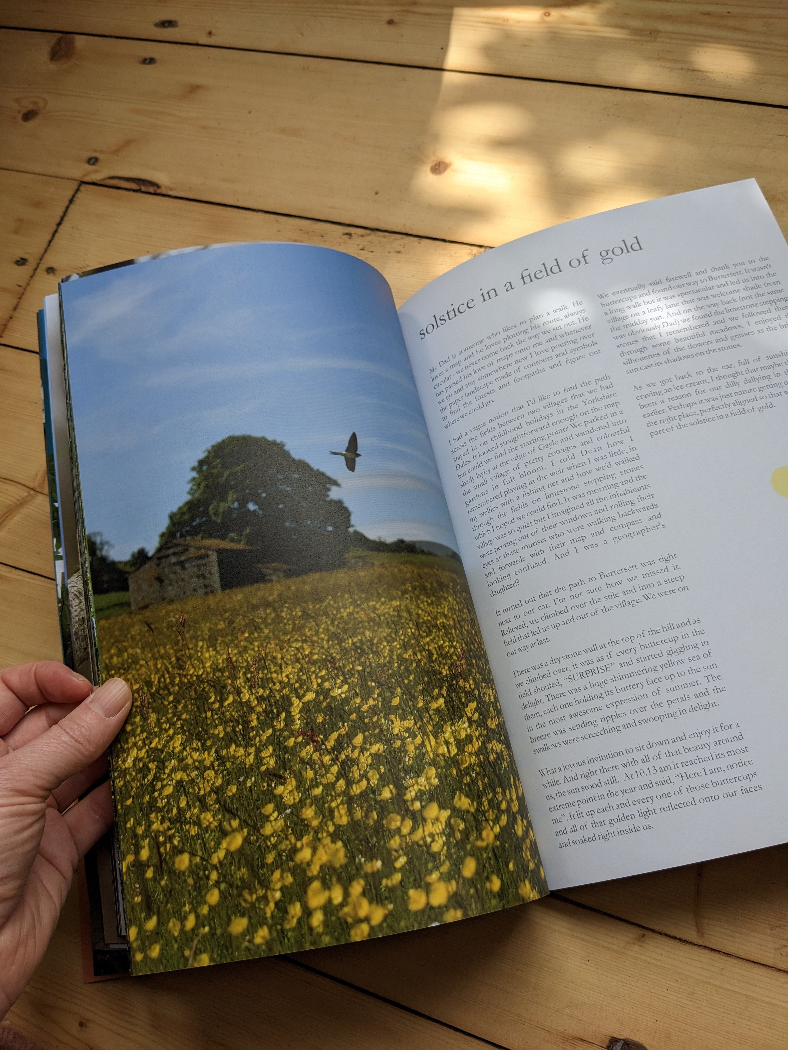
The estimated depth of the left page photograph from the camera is thirty-one centimetres.
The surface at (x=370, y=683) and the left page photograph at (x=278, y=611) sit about four centimetres from each other.
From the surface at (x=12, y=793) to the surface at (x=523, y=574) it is nineteen centimetres.
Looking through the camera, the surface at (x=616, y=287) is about thirty-seven centimetres away.
